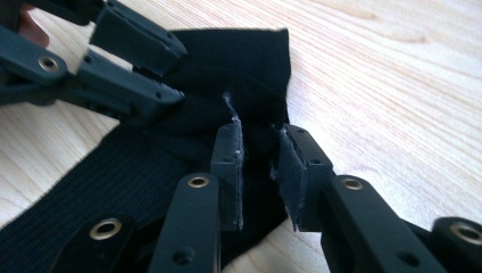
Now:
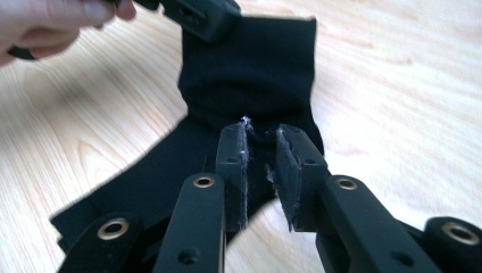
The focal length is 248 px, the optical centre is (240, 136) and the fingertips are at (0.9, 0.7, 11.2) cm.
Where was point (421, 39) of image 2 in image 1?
[437, 10]
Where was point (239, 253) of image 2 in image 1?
out of view
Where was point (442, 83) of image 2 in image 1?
[466, 68]
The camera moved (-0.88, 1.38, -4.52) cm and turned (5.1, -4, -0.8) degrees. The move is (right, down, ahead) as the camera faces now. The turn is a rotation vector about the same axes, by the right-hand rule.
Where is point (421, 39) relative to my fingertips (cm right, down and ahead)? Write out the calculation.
Match in image 1: (437, 10)
Lens distortion: small
With the camera's turn undone = (437, 10) rotated by (-5.1, 4, 0.8) degrees = (460, 33)
Disparity in x = 460 - 421 = 39 px
Pixels from centre = 460 - 240 = 220 px
Depth = (focal length * move right - pixels from centre * move ahead) / disparity = (248 * (-0.88) - 220 * (-4.52)) / 39 = (-218.24 - (-994.4)) / 39 = 776.16 / 39 = 19.9 cm
Right of the camera ≈ 14.7 cm
Down from the camera ≈ -7.9 cm
From the fingertips = (right, down, depth) - fingertips = (14.7, -7.9, 19.9) - (0.9, 0.7, 11.2) = (13.8, -8.6, 8.7) cm
Would the fingertips close on that exact spot? no
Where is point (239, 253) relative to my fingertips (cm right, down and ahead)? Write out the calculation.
Match in image 1: out of view, so can't triangulate
Depth by eye ≈ 13.0 cm
Right of the camera = (x - centre x) * depth / focal length = (239 - 240) * 13.0 / 248 = -0.1 cm
Down from the camera = (y - centre y) * depth / focal length = (253 - 136) * 13.0 / 248 = 6.1 cm
From the fingertips = (right, down, depth) - fingertips = (-0.1, 6.1, 13.0) - (0.9, 0.7, 11.2) = (-1.0, 5.4, 1.8) cm
Would the fingertips close on that exact spot? no
